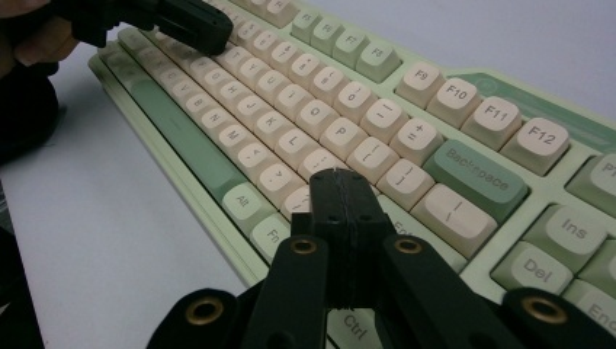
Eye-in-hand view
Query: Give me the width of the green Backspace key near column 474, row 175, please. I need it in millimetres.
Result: 17 millimetres wide.
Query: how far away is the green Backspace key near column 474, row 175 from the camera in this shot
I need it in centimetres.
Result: Maybe 12.3 centimetres.
